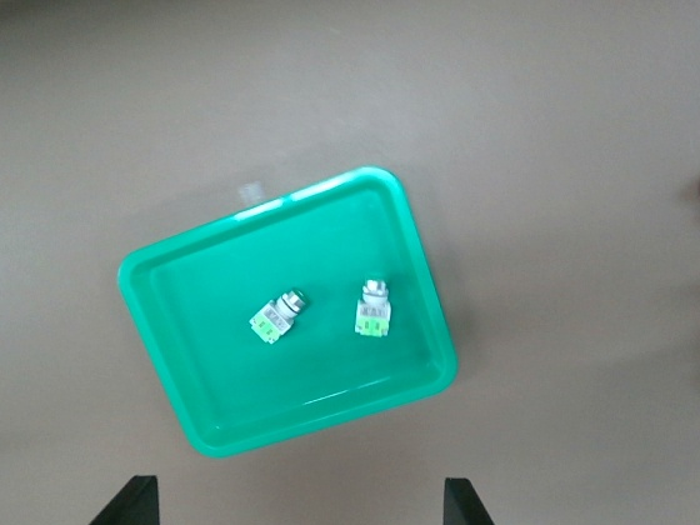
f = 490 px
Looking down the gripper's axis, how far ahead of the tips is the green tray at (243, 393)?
424 millimetres
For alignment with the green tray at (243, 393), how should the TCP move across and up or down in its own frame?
left 102 millimetres / down 83 millimetres
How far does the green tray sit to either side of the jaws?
left 102 millimetres
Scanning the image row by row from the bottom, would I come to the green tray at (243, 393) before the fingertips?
no
